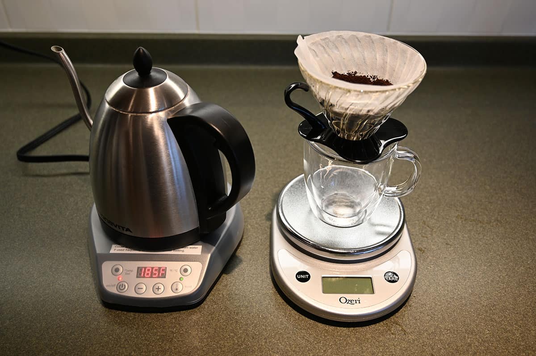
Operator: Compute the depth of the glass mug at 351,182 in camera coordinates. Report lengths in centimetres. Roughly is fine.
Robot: Depth: 76 cm.
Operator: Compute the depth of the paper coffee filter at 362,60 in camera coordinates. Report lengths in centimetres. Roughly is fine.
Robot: Depth: 68 cm.
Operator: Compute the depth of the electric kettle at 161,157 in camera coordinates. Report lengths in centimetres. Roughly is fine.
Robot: Depth: 64 cm.
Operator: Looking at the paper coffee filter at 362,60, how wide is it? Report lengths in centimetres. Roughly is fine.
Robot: I'd say 11 cm.
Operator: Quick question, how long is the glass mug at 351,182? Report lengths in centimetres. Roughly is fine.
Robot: That's around 13 cm.
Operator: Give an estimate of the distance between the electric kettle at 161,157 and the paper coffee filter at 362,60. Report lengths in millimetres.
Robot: Close to 225 mm.
